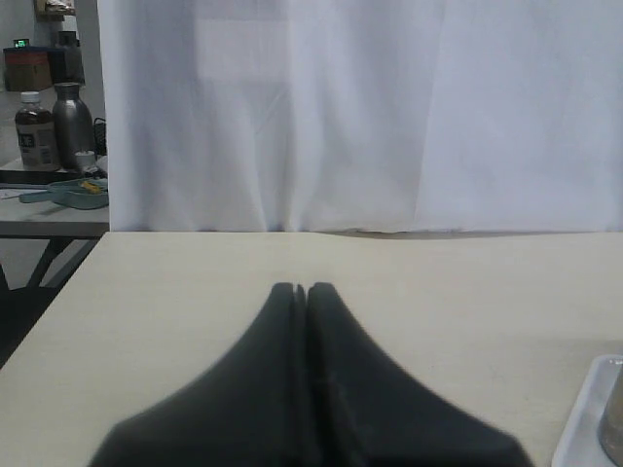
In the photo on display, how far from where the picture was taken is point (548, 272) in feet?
2.02

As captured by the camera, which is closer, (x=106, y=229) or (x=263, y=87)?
(x=263, y=87)

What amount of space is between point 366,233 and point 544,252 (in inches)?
9.68

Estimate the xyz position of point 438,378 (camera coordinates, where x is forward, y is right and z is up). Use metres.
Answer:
(0.429, 0.115, -0.149)

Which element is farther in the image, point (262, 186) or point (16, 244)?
point (16, 244)

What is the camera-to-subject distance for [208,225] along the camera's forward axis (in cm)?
68.0

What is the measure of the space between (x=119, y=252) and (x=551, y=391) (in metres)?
0.51

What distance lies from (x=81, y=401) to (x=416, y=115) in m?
0.50

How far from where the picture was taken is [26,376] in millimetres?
416

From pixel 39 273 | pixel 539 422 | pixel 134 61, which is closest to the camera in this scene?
pixel 539 422

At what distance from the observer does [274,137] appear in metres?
0.64

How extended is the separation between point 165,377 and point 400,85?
44.2 cm

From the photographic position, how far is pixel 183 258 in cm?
61.7

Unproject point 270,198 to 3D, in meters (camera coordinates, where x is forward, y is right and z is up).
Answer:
(0.672, -0.056, 0.017)

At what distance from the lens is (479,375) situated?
435mm

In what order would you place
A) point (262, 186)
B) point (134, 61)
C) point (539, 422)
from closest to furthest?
1. point (539, 422)
2. point (134, 61)
3. point (262, 186)

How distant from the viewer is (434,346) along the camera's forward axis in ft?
1.54

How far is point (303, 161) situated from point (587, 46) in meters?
0.40

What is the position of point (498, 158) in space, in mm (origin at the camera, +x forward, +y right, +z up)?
(672, 264, 74)

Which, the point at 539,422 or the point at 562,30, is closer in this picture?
the point at 539,422

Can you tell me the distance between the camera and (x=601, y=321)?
0.52 metres

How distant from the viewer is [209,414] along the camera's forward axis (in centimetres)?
6.1

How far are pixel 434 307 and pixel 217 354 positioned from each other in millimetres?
241
